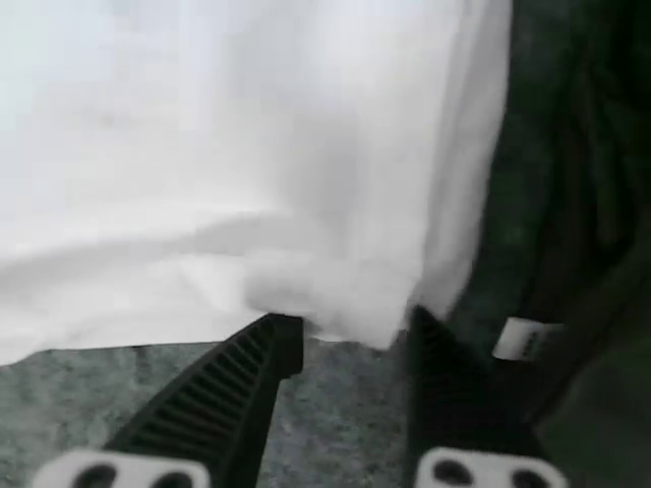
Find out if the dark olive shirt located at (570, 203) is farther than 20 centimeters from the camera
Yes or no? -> no
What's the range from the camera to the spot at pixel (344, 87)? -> 10.1 centimeters
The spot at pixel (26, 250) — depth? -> 11.5 centimeters
